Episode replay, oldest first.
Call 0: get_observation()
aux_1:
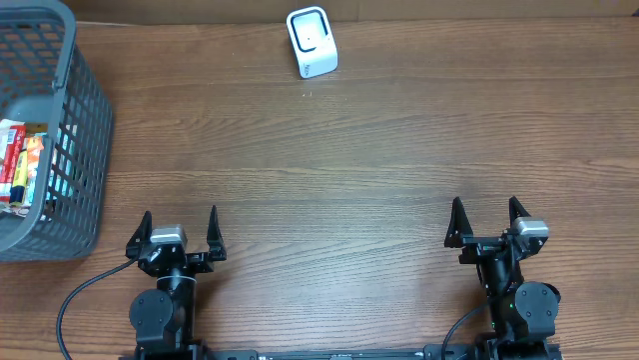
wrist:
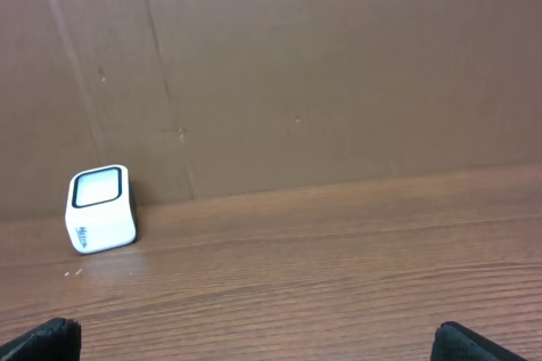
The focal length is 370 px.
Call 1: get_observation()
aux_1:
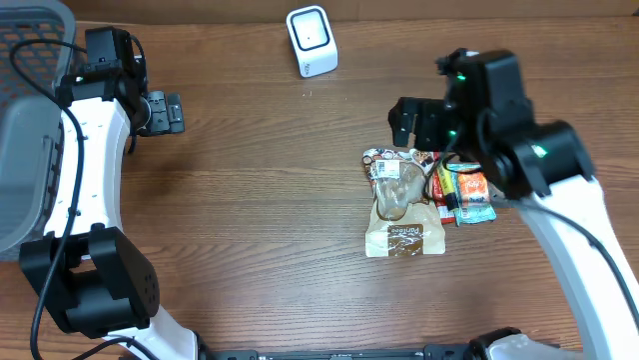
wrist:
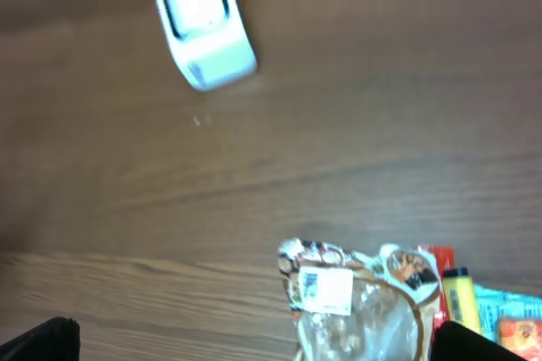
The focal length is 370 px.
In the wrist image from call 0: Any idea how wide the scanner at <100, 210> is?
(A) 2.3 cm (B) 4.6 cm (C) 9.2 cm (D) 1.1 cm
C
